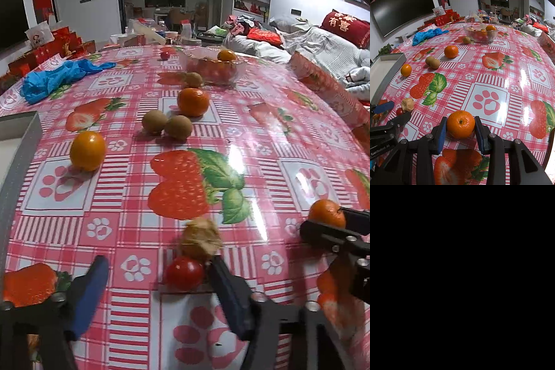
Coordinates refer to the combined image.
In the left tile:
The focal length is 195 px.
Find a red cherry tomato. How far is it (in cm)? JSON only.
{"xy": [184, 273], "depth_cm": 10.5}
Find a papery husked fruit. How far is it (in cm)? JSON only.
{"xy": [201, 240], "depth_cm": 10.8}
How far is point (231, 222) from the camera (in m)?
0.14
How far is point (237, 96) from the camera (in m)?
0.25
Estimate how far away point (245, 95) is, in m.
0.26
